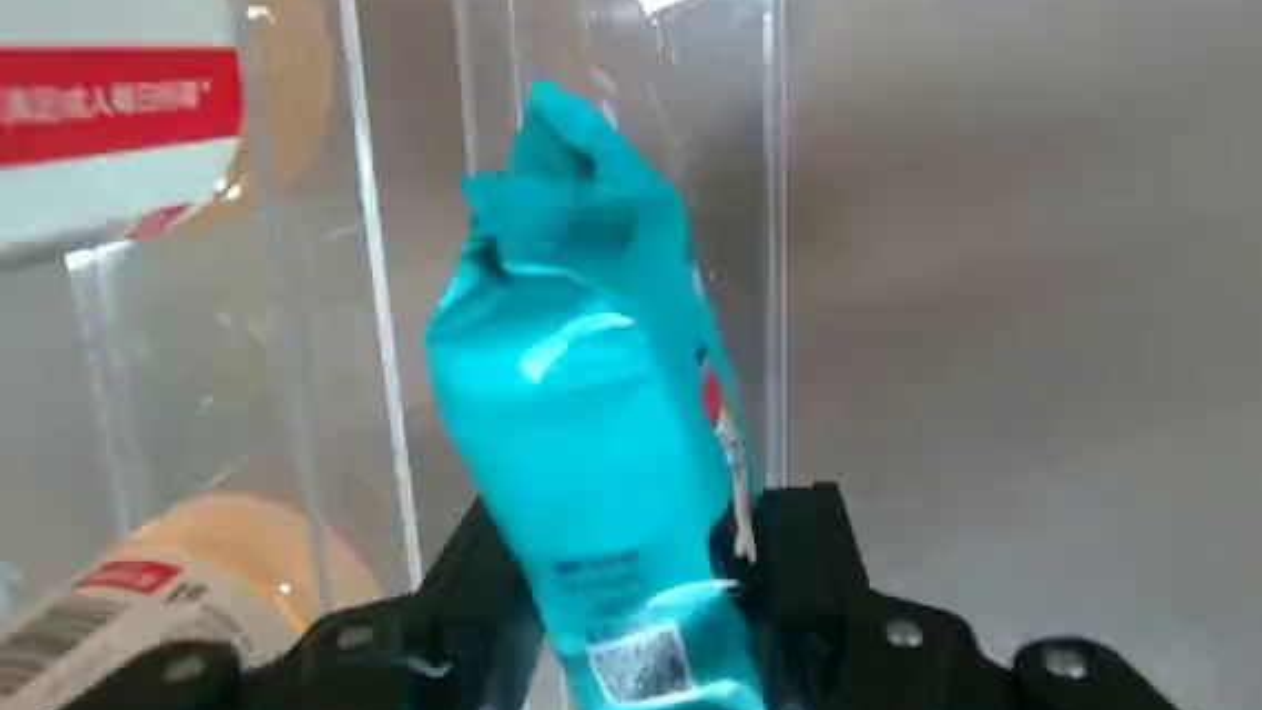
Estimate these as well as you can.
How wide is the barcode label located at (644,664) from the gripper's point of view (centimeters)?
Something like 1.2 cm.

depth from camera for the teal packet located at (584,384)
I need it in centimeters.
It's about 9.7 cm away.

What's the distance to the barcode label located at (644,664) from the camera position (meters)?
Somewhere near 0.112 m.

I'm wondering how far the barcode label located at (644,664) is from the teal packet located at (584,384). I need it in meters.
About 0.042 m.

